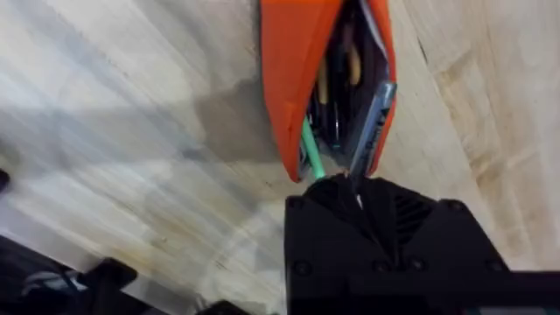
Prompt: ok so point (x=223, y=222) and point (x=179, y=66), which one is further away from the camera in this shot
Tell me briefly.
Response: Point (x=223, y=222), by depth.

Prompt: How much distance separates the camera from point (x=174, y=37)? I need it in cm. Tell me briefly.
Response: Looks like 26.2 cm.

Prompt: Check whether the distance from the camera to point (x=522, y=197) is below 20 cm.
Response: Nope

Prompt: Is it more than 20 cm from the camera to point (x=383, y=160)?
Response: Yep

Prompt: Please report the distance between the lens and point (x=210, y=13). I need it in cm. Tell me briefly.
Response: Point (x=210, y=13) sits about 25.8 cm away.

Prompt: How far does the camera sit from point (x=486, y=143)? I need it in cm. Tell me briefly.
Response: Roughly 40.2 cm.

